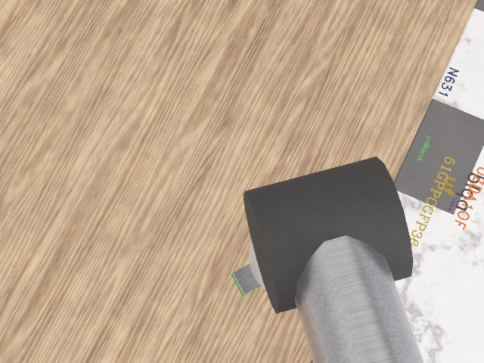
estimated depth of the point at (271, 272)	0.68 m
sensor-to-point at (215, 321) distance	2.13 m
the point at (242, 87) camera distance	2.31 m
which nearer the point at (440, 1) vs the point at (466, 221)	the point at (466, 221)
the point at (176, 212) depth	2.22 m
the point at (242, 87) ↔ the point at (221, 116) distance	0.08 m
